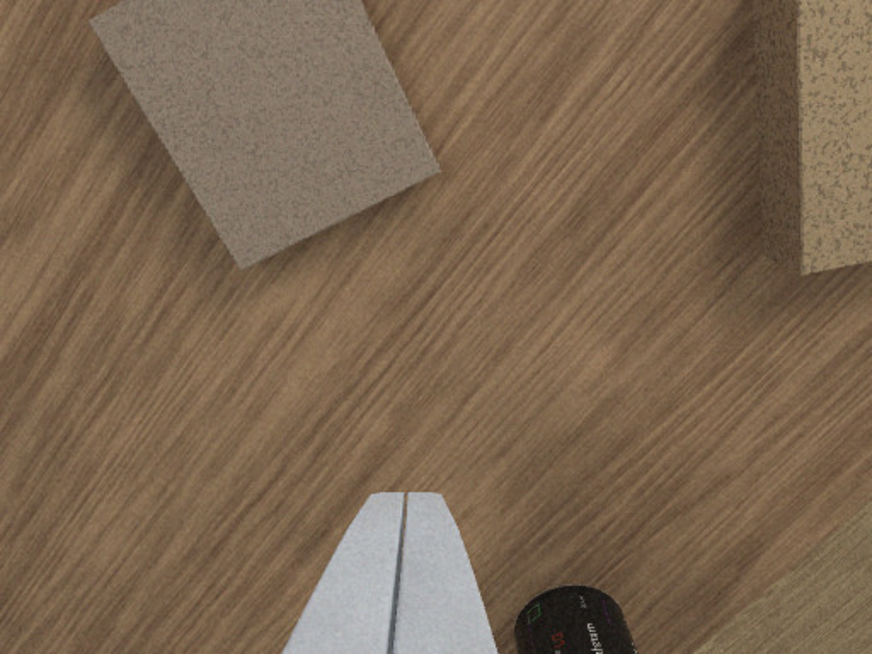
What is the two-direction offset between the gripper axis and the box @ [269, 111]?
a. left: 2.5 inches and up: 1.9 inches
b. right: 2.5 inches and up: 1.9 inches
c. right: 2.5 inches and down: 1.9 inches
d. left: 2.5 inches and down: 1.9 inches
a. left: 2.5 inches and up: 1.9 inches
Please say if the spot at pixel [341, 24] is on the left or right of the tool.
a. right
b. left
b. left
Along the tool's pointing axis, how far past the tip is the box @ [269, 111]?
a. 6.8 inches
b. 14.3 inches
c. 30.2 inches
a. 6.8 inches
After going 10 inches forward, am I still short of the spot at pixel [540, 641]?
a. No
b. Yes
a. No
